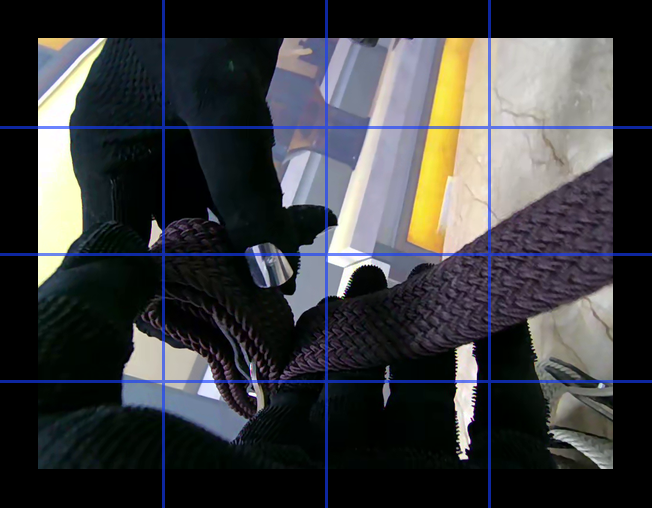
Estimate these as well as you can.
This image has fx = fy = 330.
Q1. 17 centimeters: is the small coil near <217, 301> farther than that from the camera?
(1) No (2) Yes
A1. (1) No

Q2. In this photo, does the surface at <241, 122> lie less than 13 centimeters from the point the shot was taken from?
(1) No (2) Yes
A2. (2) Yes

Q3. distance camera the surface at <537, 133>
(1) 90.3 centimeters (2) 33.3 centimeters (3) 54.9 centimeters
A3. (2) 33.3 centimeters

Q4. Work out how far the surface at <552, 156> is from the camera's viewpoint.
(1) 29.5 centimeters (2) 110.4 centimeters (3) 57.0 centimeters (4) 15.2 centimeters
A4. (1) 29.5 centimeters

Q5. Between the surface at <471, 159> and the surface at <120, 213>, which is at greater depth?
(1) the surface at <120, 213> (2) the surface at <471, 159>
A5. (2) the surface at <471, 159>

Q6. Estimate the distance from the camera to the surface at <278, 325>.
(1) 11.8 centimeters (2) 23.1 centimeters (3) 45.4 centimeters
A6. (1) 11.8 centimeters

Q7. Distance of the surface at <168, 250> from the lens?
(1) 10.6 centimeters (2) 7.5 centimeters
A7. (1) 10.6 centimeters

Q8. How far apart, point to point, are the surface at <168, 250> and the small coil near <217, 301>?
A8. 2.2 centimeters

